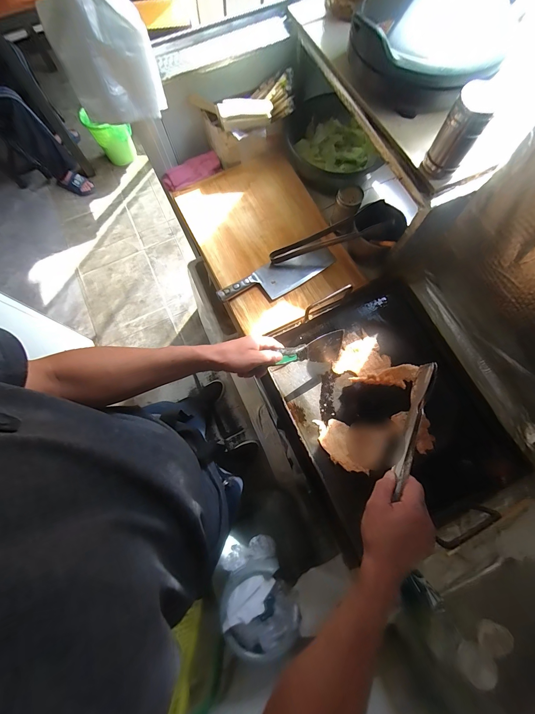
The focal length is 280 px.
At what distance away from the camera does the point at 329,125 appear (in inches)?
31.39

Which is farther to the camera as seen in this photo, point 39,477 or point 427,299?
point 427,299

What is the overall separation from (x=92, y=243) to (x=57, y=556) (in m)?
2.09

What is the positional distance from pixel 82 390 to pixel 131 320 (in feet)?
4.43

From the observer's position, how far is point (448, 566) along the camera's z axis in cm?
57.5

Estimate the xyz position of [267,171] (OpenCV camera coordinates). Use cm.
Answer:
(-0.1, -51.9, 79.0)

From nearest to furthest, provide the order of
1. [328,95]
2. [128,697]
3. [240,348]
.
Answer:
[128,697], [240,348], [328,95]

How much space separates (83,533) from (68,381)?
0.24m

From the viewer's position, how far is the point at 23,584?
0.538 ft

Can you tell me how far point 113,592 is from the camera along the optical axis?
0.21 m

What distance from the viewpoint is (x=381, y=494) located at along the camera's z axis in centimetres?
37.7

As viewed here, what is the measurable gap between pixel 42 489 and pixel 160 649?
16.5 centimetres

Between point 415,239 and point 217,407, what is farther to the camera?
point 217,407

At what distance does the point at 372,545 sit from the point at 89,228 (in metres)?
2.23

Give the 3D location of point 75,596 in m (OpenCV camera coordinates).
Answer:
(-0.125, 0.155, 0.183)

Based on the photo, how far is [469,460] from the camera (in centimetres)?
60.3

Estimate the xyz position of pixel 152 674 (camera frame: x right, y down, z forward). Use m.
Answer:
(-0.087, 0.240, 0.213)

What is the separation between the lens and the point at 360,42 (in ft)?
1.65

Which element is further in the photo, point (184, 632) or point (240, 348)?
point (184, 632)

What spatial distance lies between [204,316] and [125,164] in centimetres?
166.3

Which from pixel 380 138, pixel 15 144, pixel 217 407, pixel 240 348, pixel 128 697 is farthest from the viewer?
pixel 15 144

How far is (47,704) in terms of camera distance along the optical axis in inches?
5.90

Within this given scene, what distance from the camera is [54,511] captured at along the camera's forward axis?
0.21 meters
